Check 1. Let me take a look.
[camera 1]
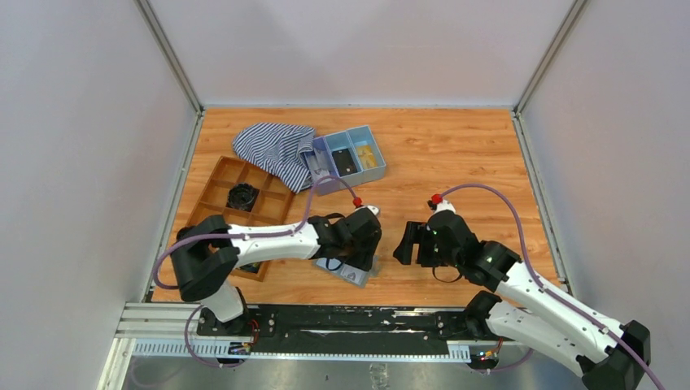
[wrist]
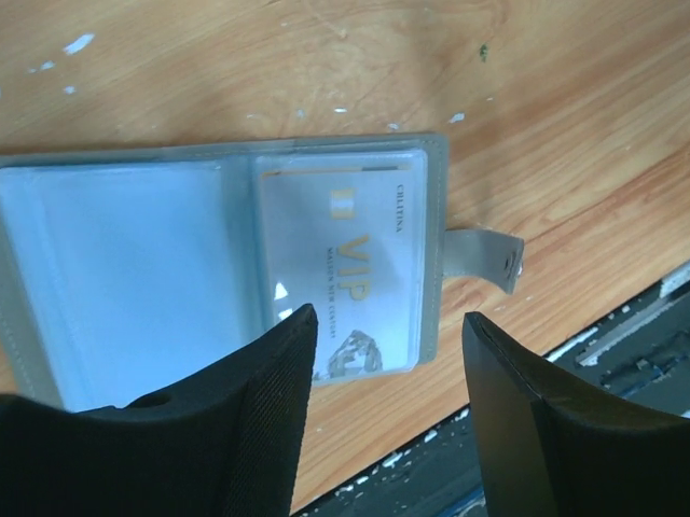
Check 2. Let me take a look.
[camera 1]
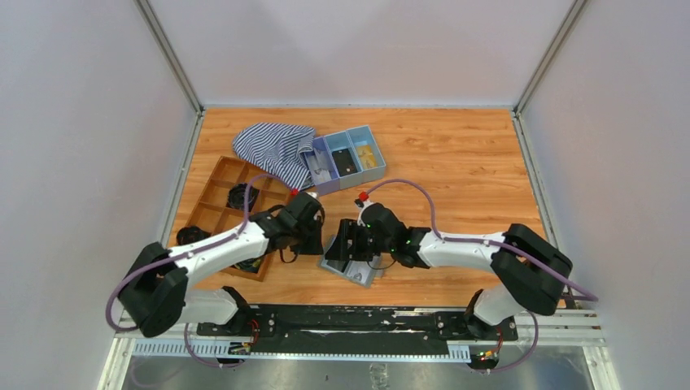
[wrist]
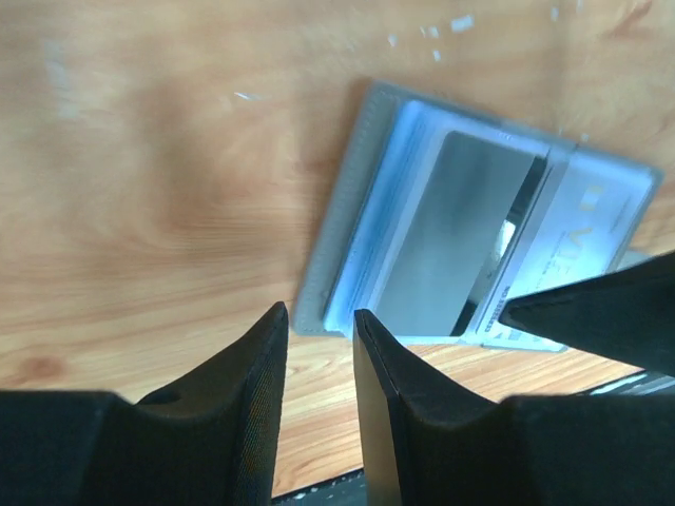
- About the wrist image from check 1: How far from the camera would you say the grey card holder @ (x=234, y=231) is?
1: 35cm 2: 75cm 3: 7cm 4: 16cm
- 4
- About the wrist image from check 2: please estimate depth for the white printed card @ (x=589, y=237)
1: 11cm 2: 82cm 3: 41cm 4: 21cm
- 4
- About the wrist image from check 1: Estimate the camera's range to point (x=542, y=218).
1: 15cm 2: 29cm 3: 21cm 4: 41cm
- 3
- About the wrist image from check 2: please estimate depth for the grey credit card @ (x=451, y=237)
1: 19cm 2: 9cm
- 1
